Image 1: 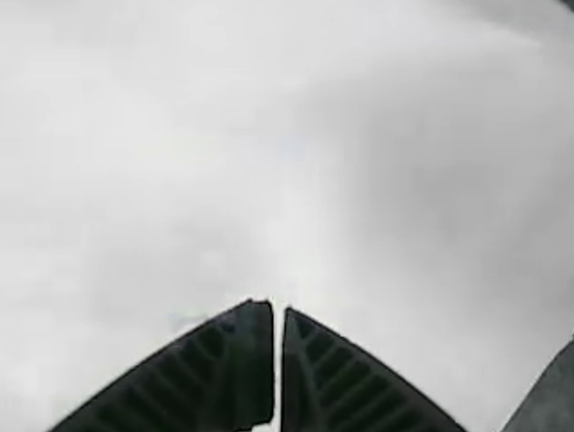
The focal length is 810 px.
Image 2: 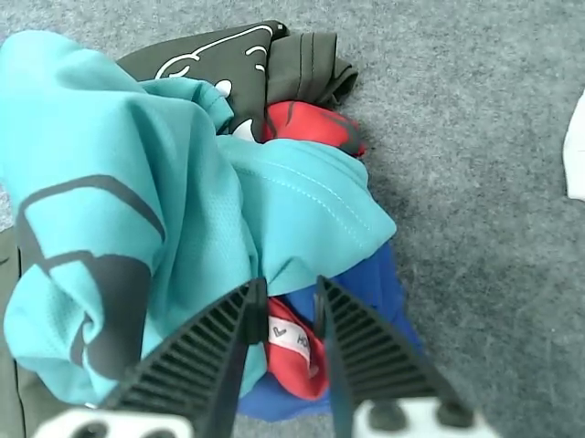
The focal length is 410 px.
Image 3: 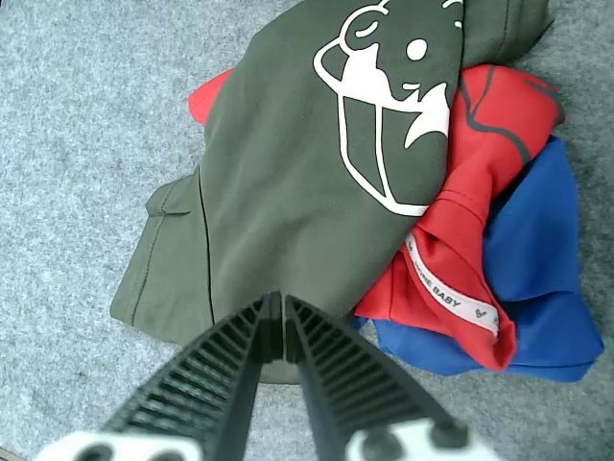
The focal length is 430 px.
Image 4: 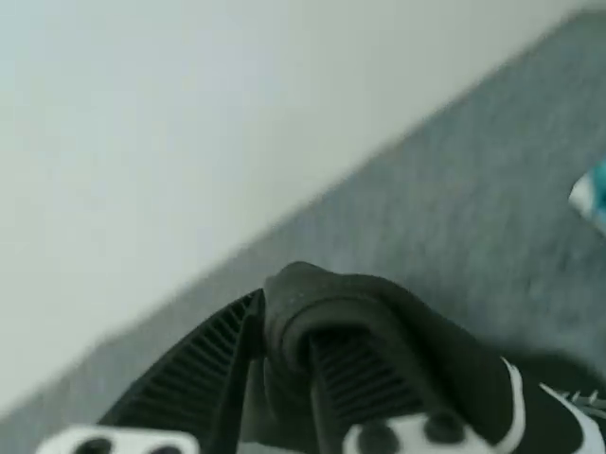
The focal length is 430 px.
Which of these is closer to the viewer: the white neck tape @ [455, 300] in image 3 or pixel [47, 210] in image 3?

the white neck tape @ [455, 300] in image 3

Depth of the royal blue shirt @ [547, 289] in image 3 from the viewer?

19.6 cm

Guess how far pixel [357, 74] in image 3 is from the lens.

22.1 cm

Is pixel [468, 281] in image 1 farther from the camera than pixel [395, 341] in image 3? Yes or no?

no

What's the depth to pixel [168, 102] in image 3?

31.5 cm

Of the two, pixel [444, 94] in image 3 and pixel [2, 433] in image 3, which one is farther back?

pixel [2, 433] in image 3

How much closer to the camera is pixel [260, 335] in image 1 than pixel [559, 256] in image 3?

6.4 cm

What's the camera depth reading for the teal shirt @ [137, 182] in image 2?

11.4 cm

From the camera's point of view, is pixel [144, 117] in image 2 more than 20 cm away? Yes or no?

no

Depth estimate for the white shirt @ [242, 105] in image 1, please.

17.9 cm

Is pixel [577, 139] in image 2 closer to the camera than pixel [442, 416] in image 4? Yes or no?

no

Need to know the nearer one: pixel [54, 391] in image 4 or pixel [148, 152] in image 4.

pixel [148, 152] in image 4

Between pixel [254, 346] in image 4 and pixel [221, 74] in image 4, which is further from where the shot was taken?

pixel [221, 74] in image 4

